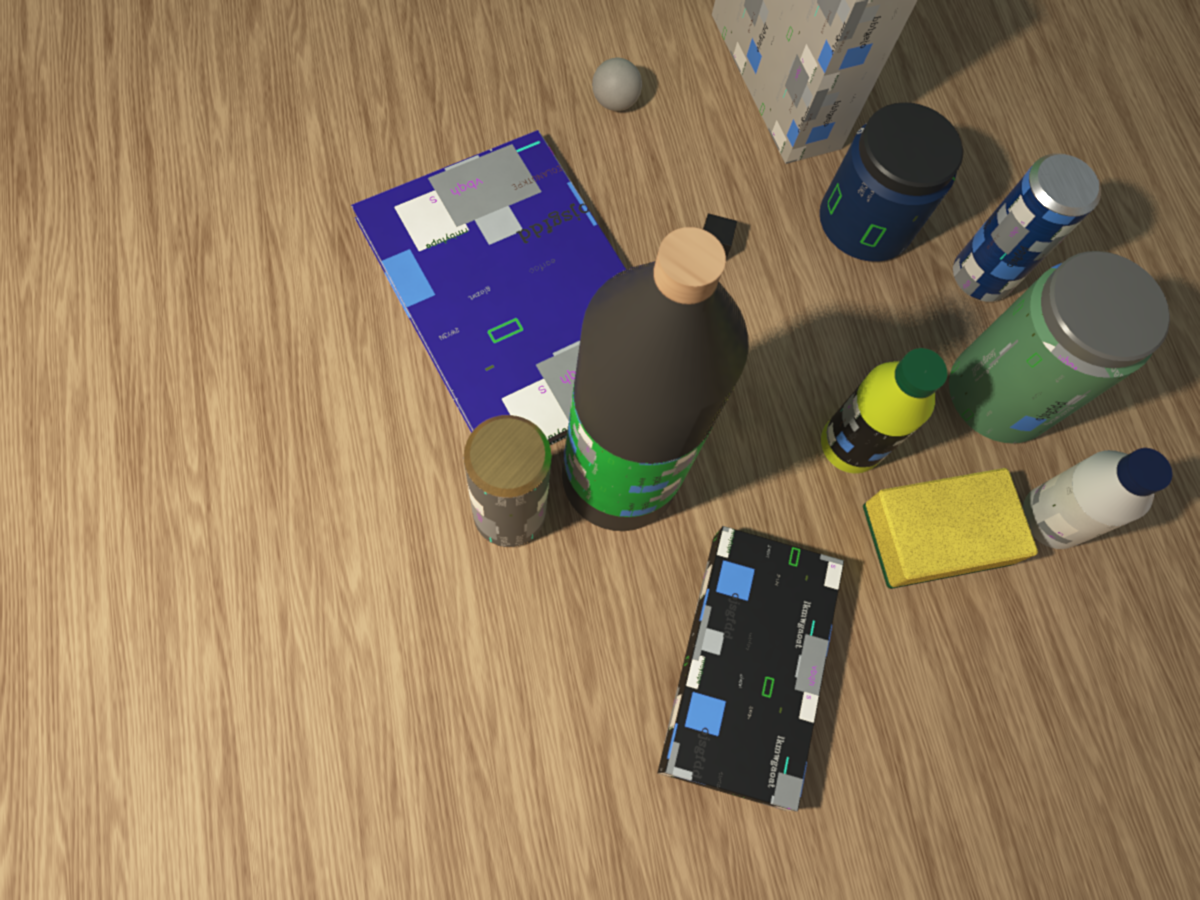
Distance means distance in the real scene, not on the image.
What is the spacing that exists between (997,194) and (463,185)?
0.466 m

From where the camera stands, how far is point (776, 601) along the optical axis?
64.5cm

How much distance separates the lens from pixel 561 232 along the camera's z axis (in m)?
0.750

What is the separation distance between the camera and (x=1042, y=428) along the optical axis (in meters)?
0.706

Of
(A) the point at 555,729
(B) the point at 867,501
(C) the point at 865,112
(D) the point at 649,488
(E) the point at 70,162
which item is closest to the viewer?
(D) the point at 649,488

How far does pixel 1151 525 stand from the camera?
2.385 ft

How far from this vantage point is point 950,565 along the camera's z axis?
26.09 inches

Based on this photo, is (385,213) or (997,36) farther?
(997,36)

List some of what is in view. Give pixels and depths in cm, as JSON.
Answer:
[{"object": "ball", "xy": [617, 84], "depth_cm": 78.1}]

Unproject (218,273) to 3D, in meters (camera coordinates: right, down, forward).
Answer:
(-0.300, -0.139, 0.734)

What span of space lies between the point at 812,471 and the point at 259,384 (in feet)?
1.400

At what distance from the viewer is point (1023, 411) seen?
682mm

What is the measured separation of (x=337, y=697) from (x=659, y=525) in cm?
25.6

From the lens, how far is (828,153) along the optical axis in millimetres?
822

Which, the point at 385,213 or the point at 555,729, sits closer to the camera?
the point at 555,729

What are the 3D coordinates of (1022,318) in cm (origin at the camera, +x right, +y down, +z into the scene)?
(28.9, -9.0, 63.8)

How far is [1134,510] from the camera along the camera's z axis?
0.632 metres

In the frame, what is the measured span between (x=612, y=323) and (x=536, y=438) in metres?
0.129
